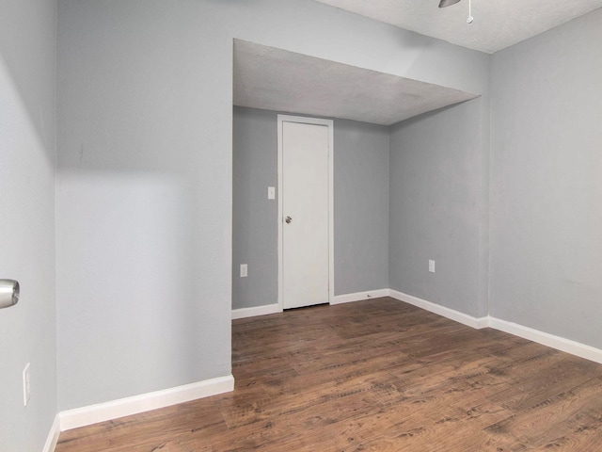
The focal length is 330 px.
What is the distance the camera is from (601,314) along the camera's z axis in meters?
2.16

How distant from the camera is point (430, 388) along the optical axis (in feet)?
6.13

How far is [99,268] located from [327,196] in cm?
238

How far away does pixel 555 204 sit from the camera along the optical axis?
2379 millimetres

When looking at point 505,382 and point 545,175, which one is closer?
point 505,382

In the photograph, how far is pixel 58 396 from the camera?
1518mm

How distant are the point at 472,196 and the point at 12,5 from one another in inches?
120

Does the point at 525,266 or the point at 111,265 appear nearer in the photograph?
the point at 111,265

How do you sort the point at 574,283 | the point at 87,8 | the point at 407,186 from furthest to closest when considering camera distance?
the point at 407,186
the point at 574,283
the point at 87,8

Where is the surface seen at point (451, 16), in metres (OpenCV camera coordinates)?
(0.99, -1.38, 2.19)

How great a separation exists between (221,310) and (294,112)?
2.18 m

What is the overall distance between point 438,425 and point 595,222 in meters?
1.71

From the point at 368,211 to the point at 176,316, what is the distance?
2559mm

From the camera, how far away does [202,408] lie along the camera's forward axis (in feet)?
5.54

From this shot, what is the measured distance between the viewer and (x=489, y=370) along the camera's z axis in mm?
2084

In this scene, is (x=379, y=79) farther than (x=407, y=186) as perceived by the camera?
No

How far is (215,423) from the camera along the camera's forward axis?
1.57m

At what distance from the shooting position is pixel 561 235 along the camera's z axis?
2.35 meters

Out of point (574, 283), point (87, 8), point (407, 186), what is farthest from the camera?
point (407, 186)

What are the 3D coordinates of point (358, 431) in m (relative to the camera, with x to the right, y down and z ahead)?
(0.26, 0.93, 1.50)

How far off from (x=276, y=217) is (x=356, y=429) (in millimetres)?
2096

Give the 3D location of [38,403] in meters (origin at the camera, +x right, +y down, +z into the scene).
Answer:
(-0.98, 0.66, 1.24)

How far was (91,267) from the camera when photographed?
155cm
